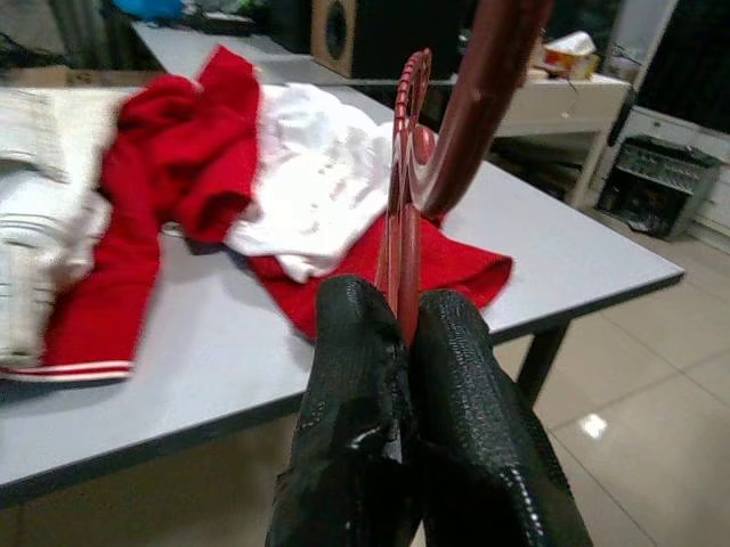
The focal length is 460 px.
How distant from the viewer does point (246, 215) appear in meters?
0.34

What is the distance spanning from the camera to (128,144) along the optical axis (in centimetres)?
34.9

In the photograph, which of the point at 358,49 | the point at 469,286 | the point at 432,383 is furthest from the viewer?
the point at 358,49

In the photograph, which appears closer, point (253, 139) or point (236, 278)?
point (236, 278)

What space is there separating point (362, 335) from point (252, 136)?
37.1 cm

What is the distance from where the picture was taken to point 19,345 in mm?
201

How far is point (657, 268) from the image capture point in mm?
403

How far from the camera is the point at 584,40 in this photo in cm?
118.5

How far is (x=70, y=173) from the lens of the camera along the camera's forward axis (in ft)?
0.86

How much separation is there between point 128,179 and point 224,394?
17.5 centimetres

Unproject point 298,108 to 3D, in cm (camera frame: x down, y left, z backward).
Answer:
(-14.6, 5.7, -40.7)

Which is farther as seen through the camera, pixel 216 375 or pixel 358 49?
pixel 358 49

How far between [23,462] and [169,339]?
0.09m

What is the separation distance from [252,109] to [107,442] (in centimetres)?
30.2

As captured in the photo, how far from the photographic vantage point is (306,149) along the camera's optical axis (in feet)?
1.28

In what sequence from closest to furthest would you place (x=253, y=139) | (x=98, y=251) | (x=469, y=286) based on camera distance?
(x=98, y=251) → (x=469, y=286) → (x=253, y=139)

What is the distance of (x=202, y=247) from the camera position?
0.35 meters

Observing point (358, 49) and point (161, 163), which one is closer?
point (161, 163)

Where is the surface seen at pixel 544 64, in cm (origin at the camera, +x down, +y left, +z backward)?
(-54.3, -47.4, -117.9)

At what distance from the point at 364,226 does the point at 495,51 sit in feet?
1.04

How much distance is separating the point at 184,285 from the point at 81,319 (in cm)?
7.1

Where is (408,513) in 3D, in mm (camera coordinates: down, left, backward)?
(32, -6, -60)

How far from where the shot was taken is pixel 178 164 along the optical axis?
0.36 m
